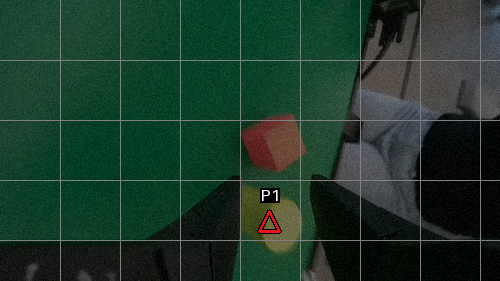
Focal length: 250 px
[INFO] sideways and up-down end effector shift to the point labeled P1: left by 1 millimetre; down by 31 millimetres
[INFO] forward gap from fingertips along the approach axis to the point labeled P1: 17 millimetres
